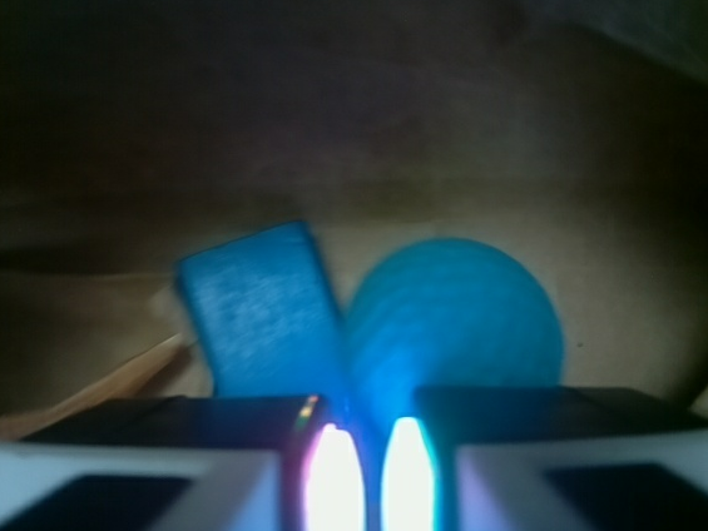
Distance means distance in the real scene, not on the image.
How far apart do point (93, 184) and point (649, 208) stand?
13.4 centimetres

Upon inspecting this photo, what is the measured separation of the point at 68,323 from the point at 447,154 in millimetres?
100

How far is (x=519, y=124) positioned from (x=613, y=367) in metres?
0.06

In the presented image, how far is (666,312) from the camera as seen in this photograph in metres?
0.09

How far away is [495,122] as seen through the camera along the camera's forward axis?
0.09 metres

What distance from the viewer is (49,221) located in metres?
0.10

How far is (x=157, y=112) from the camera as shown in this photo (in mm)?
93

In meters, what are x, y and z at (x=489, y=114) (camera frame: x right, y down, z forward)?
(0.031, -0.034, 0.094)

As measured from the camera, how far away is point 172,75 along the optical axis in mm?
91

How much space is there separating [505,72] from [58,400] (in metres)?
0.13

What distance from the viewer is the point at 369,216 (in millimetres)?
99

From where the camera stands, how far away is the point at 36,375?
0.308 ft

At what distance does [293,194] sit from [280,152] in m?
0.01

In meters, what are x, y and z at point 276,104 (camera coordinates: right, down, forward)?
(-0.018, -0.036, 0.093)

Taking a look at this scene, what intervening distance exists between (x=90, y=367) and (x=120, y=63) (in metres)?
0.07

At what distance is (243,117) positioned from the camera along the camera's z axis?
94mm

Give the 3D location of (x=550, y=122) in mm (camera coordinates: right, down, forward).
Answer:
(45, -33, 93)

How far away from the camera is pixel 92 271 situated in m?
0.10
